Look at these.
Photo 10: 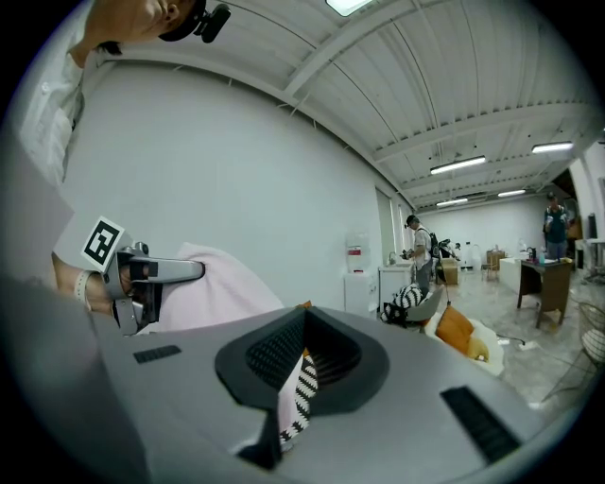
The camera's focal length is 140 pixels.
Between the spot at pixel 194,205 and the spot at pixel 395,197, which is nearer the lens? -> It looks like the spot at pixel 194,205 is nearer.
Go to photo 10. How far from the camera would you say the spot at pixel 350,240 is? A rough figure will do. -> The depth is 1615 mm.
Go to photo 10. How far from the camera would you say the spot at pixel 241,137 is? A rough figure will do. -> 1001 mm from the camera.
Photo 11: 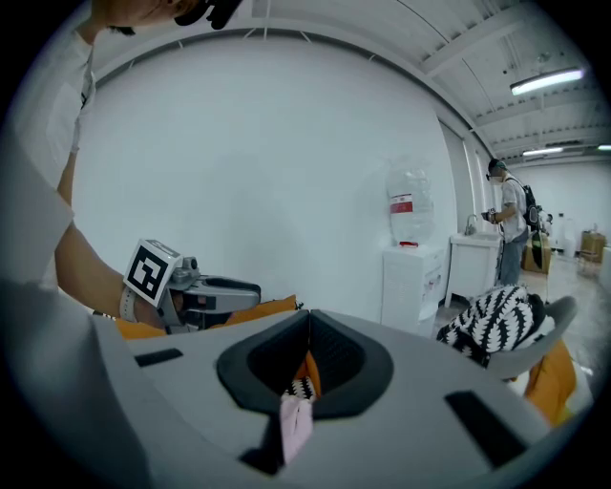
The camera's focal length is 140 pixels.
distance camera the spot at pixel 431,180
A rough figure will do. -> Close to 1024 mm.
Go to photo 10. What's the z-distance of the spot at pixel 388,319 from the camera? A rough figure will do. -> 1077 mm from the camera.
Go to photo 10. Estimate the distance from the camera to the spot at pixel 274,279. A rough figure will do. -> Looks like 1071 mm.
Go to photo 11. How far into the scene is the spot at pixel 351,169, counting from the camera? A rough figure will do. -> Maybe 795 mm.
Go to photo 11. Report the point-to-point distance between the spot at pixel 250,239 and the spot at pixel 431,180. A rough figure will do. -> About 1566 mm apart.
